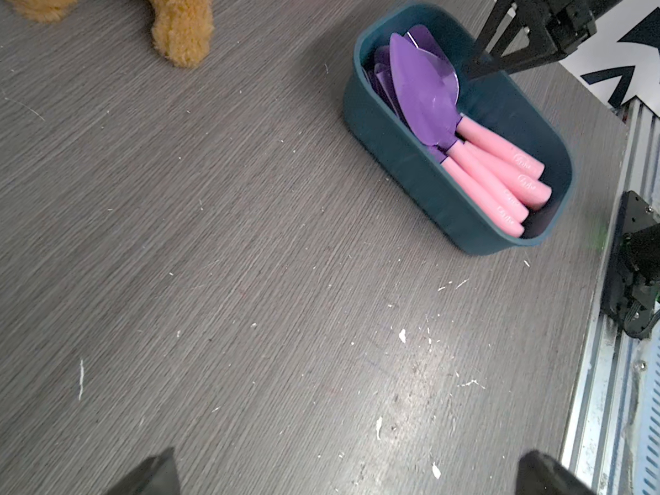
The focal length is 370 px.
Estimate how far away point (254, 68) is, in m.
0.36
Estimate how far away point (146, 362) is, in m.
0.25
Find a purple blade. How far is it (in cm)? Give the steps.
Pixel: (428, 105)
Edge pixels: (390, 45), (451, 145)
Size in pixels = sqrt((451 - 390)**2 + (145 - 45)**2) = 117 px
Actual size ~ 11.2 cm
Depth = focal length * actual size / size in pixels = 370 * 11.2 / 117 = 35.4 cm
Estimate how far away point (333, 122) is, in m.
0.38
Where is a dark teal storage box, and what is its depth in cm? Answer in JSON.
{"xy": [494, 103], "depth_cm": 42.1}
